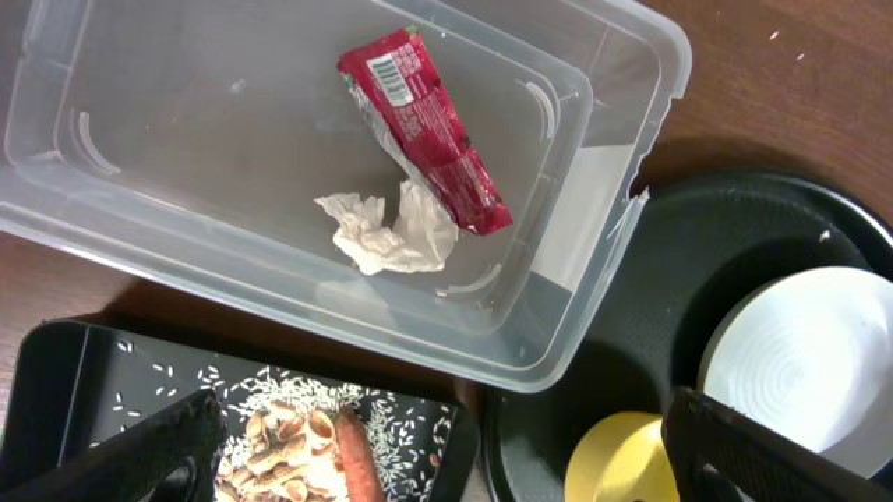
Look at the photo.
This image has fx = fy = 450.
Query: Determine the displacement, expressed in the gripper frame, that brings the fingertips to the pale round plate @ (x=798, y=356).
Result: right 27.7 centimetres, down 15.7 centimetres, forward 21.1 centimetres
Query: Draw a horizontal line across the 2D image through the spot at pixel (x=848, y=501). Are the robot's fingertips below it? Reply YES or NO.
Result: NO
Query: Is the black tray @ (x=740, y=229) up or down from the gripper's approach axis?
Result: down
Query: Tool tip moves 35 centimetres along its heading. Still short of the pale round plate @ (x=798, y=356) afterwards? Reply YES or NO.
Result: NO
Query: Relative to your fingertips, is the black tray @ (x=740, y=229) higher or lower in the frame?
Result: higher
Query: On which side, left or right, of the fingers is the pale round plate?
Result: right
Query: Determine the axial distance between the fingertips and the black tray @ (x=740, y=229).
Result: 23.9 centimetres
